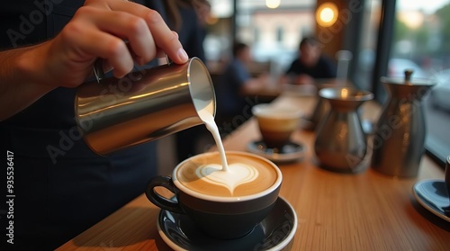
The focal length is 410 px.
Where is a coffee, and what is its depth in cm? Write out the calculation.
Pixel: (229, 180)
Edges: (175, 174), (277, 175)
Size in the image = √((277 − 175)² + (175 − 174)²) = 102 px
Actual size ≈ 9.7 cm
Distance from the camera = focal length × actual size / size in the image = 410 × 9.7 / 102 = 39.0 cm
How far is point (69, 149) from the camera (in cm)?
46.7
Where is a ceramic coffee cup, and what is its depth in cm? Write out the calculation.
Pixel: (221, 192)
Edges: (146, 194), (279, 189)
Size in the image = √((279 − 146)² + (194 − 189)²) = 133 px
Actual size ≈ 11.8 cm
Distance from the camera = focal length × actual size / size in the image = 410 × 11.8 / 133 = 36.4 cm
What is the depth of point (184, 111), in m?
0.356
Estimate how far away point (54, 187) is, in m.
0.469
